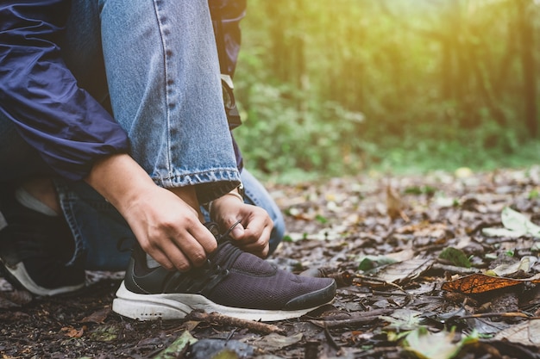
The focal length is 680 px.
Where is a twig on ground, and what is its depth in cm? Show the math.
Location: (234, 322)
Edges: (188, 314), (285, 331)
Size in the image = sqrt((285 - 188)**2 + (331 - 314)**2) = 98 px
Actual size ~ 11.8 cm
Distance from the camera = focal length * actual size / size in the image = 680 * 11.8 / 98 = 81.9 cm
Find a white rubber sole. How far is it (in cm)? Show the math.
Location: (186, 306)
Edges: (112, 302), (319, 306)
Size in the image = sqrt((319 - 112)**2 + (306 - 302)**2) = 207 px
Actual size ~ 26.2 cm
Distance from the camera = focal length * actual size / size in the image = 680 * 26.2 / 207 = 86.1 cm
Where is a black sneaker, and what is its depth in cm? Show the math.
Location: (219, 289)
Edges: (119, 289), (335, 289)
Size in the image = 335 - 119 = 216 px
Actual size ~ 27.0 cm
Distance from the camera = focal length * actual size / size in the image = 680 * 27.0 / 216 = 85.0 cm
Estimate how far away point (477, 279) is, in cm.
82.4
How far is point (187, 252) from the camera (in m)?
0.805
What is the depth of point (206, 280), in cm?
85.6
